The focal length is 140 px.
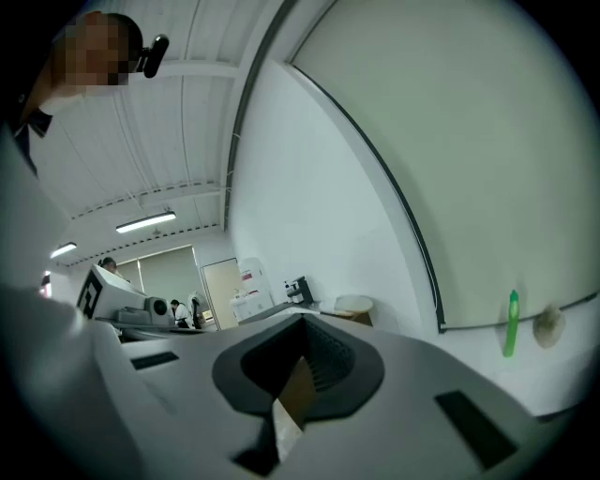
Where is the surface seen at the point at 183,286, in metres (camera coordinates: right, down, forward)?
(-3.234, 1.253, 3.091)

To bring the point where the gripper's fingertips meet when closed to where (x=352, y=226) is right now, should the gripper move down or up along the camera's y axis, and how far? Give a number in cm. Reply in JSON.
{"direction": "up", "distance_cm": 11.0}

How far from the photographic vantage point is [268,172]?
1.061 m

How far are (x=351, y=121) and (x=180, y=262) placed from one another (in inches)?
187.08

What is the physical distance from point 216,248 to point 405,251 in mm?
4331

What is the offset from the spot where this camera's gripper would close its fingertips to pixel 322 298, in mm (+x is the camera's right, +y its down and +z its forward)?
(135, 297, 703)

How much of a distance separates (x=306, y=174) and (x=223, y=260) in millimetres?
3789

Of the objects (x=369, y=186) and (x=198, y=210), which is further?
(x=198, y=210)

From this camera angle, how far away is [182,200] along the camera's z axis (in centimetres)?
213.9

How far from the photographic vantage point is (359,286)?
22.50 inches

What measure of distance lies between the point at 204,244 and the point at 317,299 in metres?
4.033

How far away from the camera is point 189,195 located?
2124 mm

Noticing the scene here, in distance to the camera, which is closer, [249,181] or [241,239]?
[249,181]

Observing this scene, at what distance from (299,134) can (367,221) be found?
599mm

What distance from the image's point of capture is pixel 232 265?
352.6 centimetres

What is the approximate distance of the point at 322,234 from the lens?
2.307ft

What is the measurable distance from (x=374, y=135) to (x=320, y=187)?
374 millimetres

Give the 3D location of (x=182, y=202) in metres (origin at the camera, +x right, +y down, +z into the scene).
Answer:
(-2.515, -0.815, 2.400)

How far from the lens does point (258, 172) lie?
48.52 inches

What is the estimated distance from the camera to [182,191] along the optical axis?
205.5cm

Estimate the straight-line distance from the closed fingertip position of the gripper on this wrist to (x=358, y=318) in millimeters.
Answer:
548

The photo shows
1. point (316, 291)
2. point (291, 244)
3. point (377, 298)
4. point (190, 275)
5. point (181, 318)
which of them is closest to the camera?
point (377, 298)

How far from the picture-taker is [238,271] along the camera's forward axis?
3.512 meters

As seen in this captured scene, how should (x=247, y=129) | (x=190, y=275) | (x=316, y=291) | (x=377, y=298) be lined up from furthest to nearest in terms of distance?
(x=190, y=275)
(x=247, y=129)
(x=316, y=291)
(x=377, y=298)

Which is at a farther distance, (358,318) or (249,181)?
(249,181)

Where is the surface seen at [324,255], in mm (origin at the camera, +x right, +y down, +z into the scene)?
(120, 77, 722)

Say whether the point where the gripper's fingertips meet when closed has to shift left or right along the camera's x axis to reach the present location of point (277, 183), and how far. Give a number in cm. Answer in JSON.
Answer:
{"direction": "left", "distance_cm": 17.3}
